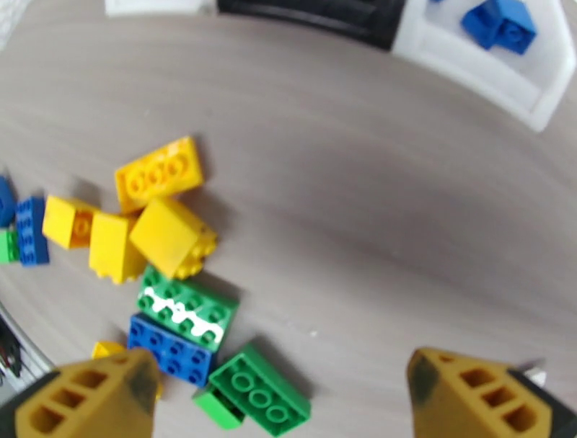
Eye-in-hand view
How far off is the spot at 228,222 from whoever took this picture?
Around 0.19 m.
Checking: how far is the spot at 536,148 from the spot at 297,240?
Roughly 0.20 m.
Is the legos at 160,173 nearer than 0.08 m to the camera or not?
no
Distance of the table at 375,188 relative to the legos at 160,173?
It comes to 0.14 m.
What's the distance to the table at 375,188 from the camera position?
That's 0.18 m.
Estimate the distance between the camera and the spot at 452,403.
Around 0.06 m.
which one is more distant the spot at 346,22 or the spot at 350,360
My answer is the spot at 350,360.
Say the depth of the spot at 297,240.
It's roughly 0.18 m from the lens.
